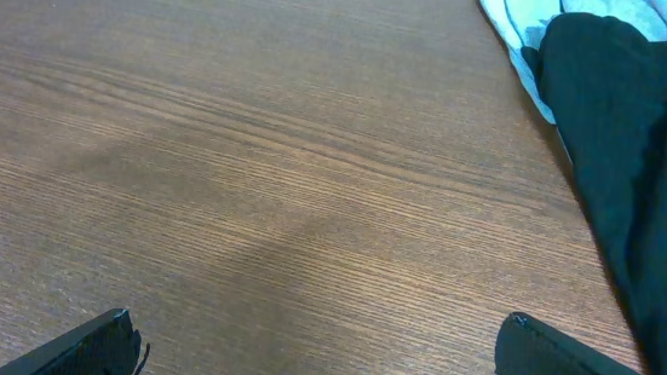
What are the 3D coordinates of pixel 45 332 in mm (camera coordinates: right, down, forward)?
(-139, 70, 181)

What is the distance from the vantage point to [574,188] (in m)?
0.271

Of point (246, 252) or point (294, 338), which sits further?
point (246, 252)

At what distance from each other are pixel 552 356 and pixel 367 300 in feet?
0.450

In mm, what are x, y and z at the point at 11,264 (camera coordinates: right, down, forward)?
(-170, 41, 198)

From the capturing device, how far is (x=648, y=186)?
251 millimetres

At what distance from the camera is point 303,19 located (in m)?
0.360

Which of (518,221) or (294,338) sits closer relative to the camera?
(294,338)

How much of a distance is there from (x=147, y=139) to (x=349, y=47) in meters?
0.184

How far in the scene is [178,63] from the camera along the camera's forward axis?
0.307m

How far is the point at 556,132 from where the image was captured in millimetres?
302

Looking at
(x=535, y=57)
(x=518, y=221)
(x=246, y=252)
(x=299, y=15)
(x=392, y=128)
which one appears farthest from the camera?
(x=299, y=15)

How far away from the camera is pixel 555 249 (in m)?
0.240

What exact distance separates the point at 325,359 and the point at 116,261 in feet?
0.399

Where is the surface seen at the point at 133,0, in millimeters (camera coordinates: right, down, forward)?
(-186, -174, 354)

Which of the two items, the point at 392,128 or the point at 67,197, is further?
the point at 392,128

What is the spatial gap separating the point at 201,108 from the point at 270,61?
0.075 metres

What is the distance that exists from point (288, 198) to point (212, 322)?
0.084 meters

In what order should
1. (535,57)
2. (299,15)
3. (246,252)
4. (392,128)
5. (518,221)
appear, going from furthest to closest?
(299,15), (535,57), (392,128), (518,221), (246,252)

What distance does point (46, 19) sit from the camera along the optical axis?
32.4 cm

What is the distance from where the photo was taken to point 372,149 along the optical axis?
0.896 ft

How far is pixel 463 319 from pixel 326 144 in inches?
5.44

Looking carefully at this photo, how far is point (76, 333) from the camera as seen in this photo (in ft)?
0.246
